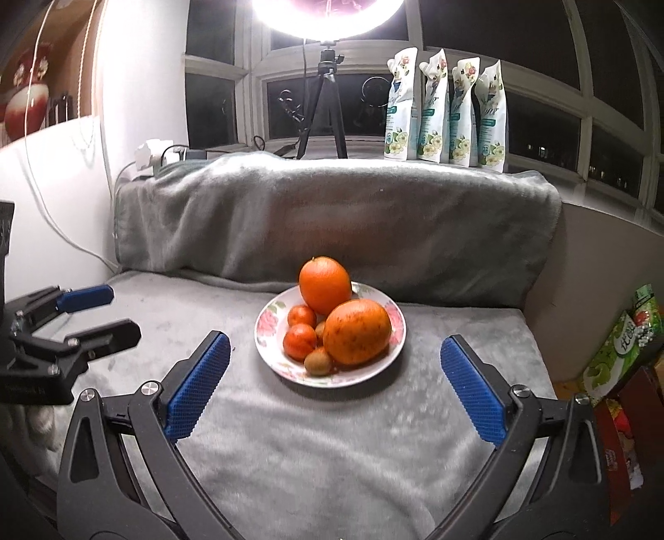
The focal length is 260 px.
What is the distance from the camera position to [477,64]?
300 mm

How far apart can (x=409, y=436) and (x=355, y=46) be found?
1165 millimetres

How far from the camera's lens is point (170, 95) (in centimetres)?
50.7

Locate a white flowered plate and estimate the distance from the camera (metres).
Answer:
(268, 322), 0.306 metres

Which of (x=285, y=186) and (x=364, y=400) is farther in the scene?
(x=285, y=186)

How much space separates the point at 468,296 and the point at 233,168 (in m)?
0.40

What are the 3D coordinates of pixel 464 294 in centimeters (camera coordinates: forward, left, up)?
(33.8, -19.2, -4.7)

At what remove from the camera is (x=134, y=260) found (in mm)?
437

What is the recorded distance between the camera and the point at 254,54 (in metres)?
0.81

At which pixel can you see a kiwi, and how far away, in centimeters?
[318, 360], 23.8 centimeters

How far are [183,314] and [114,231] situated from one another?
0.942ft

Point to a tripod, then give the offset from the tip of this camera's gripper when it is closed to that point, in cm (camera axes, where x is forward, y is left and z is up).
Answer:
(336, 114), offset (22.5, -0.3, 26.8)

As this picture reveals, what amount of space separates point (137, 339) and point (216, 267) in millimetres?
328

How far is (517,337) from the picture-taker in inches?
10.66

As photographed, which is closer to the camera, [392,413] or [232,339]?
[392,413]

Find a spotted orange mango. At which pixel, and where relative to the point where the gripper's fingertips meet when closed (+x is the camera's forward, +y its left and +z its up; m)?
(357, 331), offset (0.103, -0.021, -0.028)

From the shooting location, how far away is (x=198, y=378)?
0.08m

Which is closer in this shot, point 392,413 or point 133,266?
point 392,413

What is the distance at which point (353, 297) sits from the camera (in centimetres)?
35.1

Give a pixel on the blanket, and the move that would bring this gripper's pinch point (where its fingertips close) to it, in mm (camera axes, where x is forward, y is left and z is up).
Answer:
(332, 449), offset (54, 2, -129)

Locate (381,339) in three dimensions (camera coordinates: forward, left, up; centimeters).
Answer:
(24.2, -4.7, -7.6)

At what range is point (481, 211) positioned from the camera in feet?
0.92
